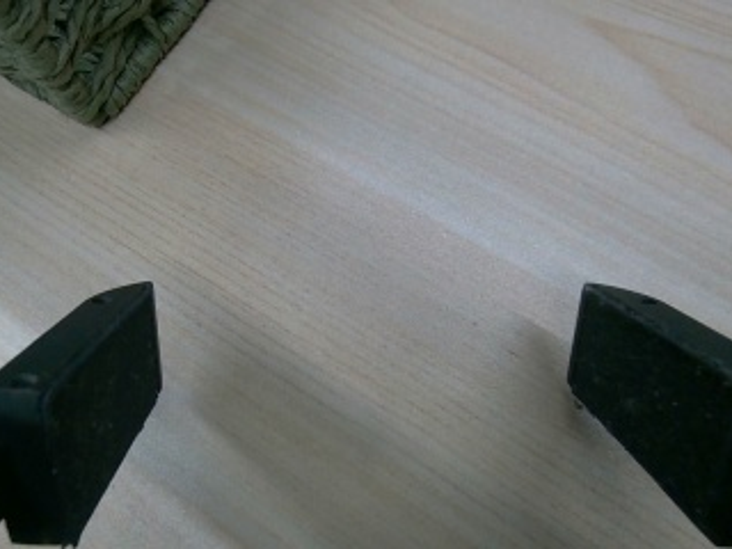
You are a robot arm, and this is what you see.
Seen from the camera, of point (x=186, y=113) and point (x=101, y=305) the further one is point (x=186, y=113).
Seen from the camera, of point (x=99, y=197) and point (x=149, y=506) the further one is point (x=99, y=197).
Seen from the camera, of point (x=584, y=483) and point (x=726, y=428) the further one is point (x=584, y=483).
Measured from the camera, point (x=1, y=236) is 12.6 centimeters away.
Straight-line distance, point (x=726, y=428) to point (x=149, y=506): 10.8 centimeters.
